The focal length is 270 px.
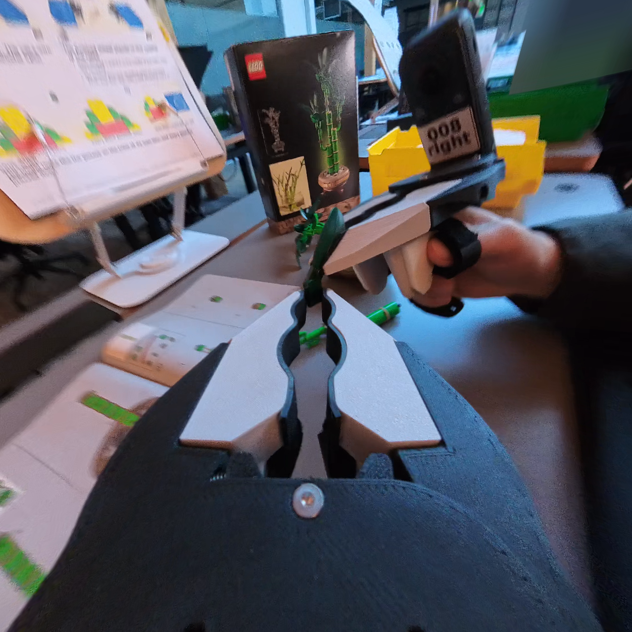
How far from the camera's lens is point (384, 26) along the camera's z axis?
113.3cm

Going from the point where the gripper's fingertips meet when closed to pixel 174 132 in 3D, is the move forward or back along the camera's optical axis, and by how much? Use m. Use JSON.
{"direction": "forward", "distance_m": 0.238}

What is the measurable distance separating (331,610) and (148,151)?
0.481m

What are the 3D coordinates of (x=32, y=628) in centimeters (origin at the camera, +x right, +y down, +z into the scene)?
(-4.2, 4.7, 4.0)

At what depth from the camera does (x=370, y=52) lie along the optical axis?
4525 mm

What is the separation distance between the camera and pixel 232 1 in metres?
4.033

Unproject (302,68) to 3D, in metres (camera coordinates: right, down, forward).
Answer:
(-0.020, -0.364, 0.390)

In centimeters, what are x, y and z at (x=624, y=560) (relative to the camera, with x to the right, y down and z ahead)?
(15.4, 12.2, 13.2)

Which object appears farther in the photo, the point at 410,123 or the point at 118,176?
the point at 410,123

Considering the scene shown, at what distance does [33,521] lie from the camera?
0.651 feet

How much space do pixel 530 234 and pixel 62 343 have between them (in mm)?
531

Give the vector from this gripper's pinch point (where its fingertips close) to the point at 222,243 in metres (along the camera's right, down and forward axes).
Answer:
(-0.180, -0.126, 0.359)

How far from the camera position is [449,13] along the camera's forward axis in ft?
0.502

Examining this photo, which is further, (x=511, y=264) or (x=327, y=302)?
(x=511, y=264)

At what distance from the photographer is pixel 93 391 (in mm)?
277

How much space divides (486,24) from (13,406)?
729.0 centimetres

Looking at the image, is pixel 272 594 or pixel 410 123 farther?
pixel 410 123

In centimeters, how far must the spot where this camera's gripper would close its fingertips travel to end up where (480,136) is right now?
16.6

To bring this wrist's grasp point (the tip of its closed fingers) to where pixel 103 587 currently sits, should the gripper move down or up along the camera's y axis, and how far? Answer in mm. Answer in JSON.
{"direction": "down", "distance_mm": 56}

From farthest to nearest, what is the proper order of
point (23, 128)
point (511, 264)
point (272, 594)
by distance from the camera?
point (23, 128)
point (511, 264)
point (272, 594)

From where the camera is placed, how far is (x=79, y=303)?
422 mm

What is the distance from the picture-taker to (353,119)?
1.518 ft

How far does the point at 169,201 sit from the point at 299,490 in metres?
2.736

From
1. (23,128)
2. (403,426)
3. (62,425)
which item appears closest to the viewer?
(403,426)

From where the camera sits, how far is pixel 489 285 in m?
0.216

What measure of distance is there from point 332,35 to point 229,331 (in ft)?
1.485

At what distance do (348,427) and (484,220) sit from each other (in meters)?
0.201
